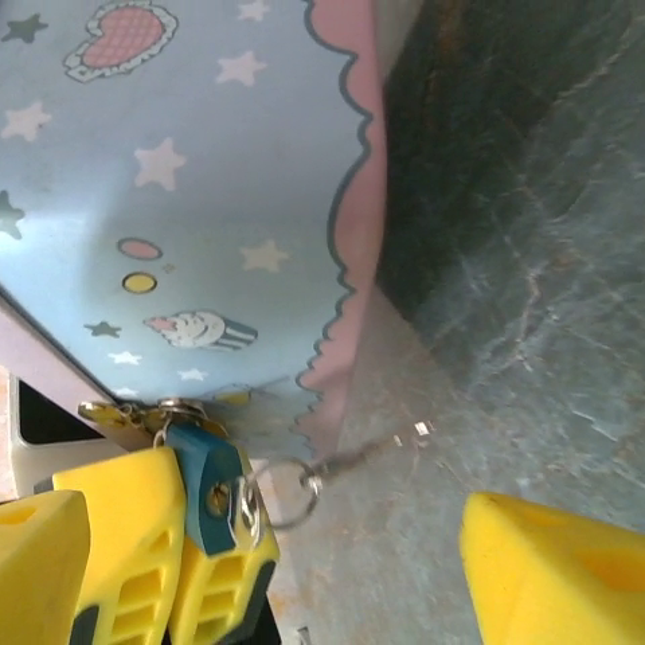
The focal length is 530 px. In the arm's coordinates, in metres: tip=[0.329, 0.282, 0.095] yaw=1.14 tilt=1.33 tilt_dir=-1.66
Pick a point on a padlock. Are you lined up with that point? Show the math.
Padlock: pixel (203, 473)
Spot straight below the gripper: (642, 419)
Error right in the image: about -0.019 m
Error up in the image: about -0.015 m
Image right, in the arm's axes = (cos(yaw), sin(yaw)) = (cos(1.14), sin(1.14)) = (0.418, 0.909)
Image up, in the arm's axes = (-sin(yaw), cos(yaw)) = (-0.909, 0.418)
Move = error right * image right + error up * image up = -0.019 * (0.418, 0.909) + (-0.015) * (-0.909, 0.418) = (0.006, -0.024) m
New position = tip + move = (0.329, 0.282) + (0.006, -0.024) = (0.335, 0.258) m
Distance to move = sqrt(0.006^2 + (-0.024)^2) = 0.025 m
Lined up (within 0.02 m)? 0.025 >= 0.02, so no
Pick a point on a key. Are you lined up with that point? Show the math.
Key: pixel (221, 500)
Spot straight below the gripper: (642, 419)
Error right in the image: about -0.016 m
Error up in the image: about -0.023 m
Image right, in the arm's axes = (cos(yaw), sin(yaw)) = (cos(1.14), sin(1.14)) = (0.418, 0.909)
Image up, in the arm's axes = (-sin(yaw), cos(yaw)) = (-0.909, 0.418)
Move = error right * image right + error up * image up = -0.016 * (0.418, 0.909) + (-0.023) * (-0.909, 0.418) = (0.014, -0.024) m
New position = tip + move = (0.329, 0.282) + (0.014, -0.024) = (0.343, 0.258) m
Distance to move = sqrt(0.014^2 + (-0.024)^2) = 0.028 m
Lined up (within 0.02 m)? 0.028 >= 0.02, so no
